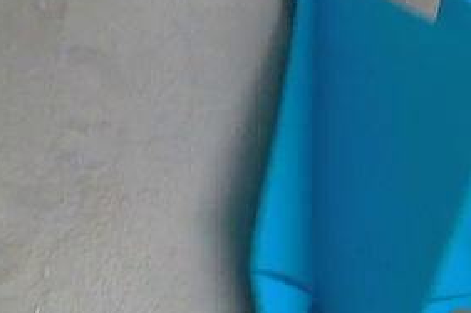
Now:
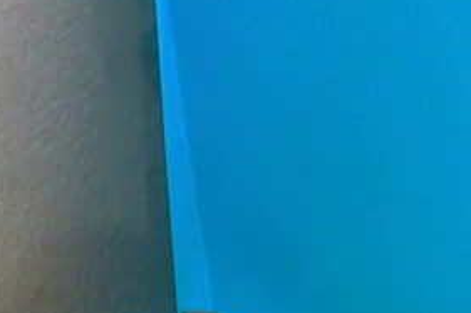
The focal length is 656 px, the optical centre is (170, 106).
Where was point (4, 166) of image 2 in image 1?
[234, 141]
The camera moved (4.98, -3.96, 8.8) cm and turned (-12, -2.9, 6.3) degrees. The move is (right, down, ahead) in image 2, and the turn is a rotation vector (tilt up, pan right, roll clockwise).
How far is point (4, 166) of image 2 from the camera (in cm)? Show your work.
In image 1: (234, 141)
Lens distortion: small
Corrected for the turn = (234, 141) rotated by (12, 2.9, -6.3) degrees = (265, -7)
Disparity in x = 265 − 4 = 261 px
Pixels from centre = 265 − 170 = 95 px
Depth = (focal length × move right − pixels from centre × move ahead) / disparity = (656 × 4.98 − 95 × 8.8) / 261 = (3266.88 − 836) / 261 = 2430.88 / 261 = 9.3 cm
